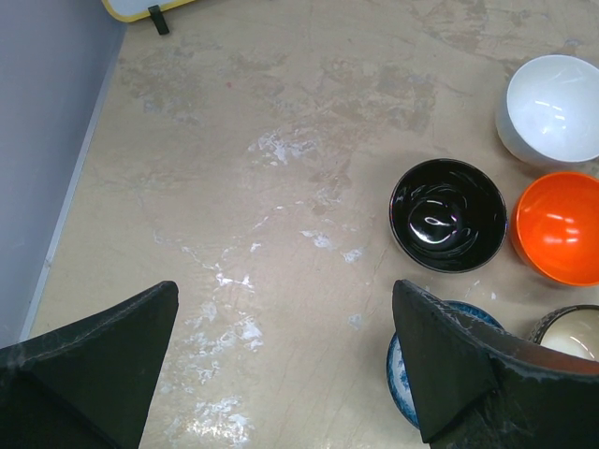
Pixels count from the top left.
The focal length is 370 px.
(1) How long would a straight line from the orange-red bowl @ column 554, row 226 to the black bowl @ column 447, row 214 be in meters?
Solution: ~0.112 m
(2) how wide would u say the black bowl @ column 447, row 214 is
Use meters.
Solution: ~0.111 m
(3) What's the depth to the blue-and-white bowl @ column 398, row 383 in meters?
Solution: ~0.335 m
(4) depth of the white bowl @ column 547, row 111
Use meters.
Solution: ~0.399 m
